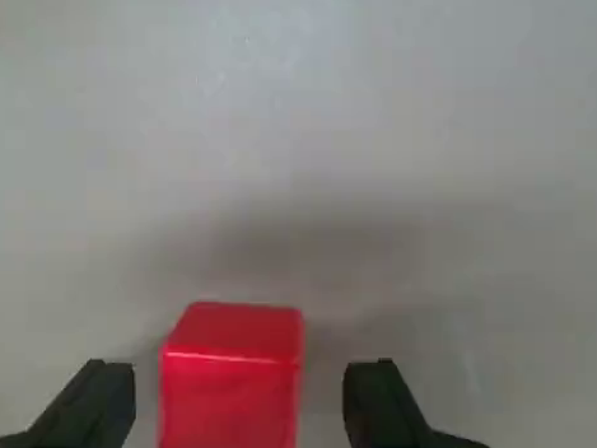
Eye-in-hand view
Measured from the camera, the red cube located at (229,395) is 160 mm away.
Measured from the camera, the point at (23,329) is 214 mm away.
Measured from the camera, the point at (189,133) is 199 mm away.
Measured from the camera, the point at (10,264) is 209 mm away.
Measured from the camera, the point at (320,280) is 209 mm away.
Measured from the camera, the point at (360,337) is 213 mm away.
